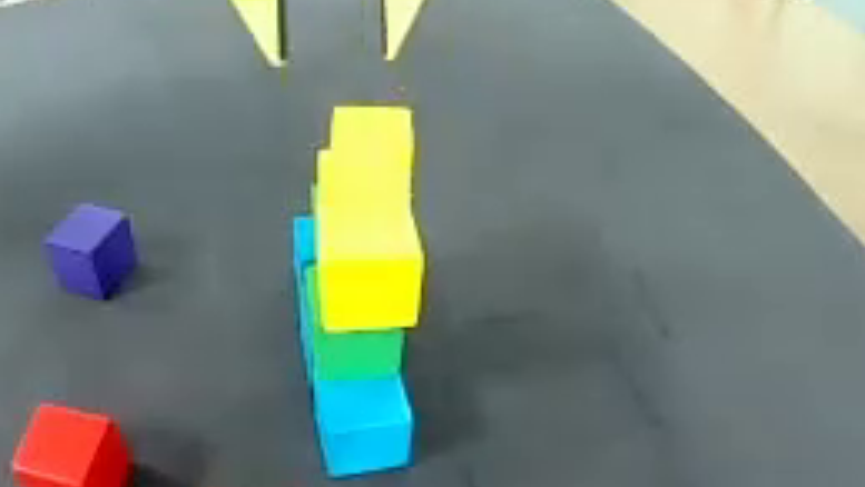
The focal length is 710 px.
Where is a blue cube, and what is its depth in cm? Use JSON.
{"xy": [365, 418], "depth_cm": 23.9}
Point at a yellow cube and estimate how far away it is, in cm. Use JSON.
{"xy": [372, 268], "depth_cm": 20.6}
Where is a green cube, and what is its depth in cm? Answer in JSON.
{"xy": [349, 355], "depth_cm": 23.6}
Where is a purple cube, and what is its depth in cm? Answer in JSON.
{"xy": [88, 245], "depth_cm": 28.4}
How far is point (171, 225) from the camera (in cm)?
34.4
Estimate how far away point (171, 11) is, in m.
0.549
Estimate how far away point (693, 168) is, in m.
0.432
